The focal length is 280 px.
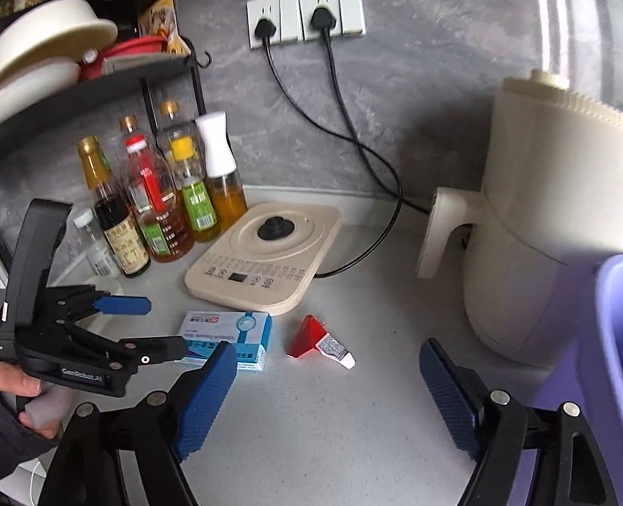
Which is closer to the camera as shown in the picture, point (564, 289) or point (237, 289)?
point (564, 289)

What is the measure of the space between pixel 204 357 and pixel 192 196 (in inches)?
10.69

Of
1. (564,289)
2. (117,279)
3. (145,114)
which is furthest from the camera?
(145,114)

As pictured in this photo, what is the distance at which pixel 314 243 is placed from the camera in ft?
1.24

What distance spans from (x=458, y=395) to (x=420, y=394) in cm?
18.4

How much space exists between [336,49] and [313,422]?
0.44 meters

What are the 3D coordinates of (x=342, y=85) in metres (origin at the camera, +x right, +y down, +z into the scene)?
(0.040, -0.238, 0.342)

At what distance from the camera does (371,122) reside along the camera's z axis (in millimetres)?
362

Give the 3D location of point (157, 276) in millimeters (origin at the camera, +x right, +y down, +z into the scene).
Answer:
(-254, 36, 409)

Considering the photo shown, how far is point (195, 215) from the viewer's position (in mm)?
439

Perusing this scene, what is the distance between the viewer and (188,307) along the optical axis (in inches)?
13.61

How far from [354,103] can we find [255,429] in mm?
412

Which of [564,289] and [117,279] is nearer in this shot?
[564,289]

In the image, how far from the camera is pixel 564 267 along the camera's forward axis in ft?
0.46

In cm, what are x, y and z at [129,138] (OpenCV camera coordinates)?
(-28.0, -17.7, 33.4)

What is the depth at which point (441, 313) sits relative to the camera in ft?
0.95

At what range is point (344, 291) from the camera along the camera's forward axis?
1.110 ft

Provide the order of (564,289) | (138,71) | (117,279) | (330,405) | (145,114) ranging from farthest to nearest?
(145,114), (117,279), (138,71), (330,405), (564,289)

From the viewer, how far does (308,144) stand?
42.0 centimetres

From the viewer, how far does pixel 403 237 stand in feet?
1.37

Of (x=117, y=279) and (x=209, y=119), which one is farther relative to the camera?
(x=117, y=279)

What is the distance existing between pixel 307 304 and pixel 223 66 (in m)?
0.41

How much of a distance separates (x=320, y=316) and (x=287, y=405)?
0.11 metres
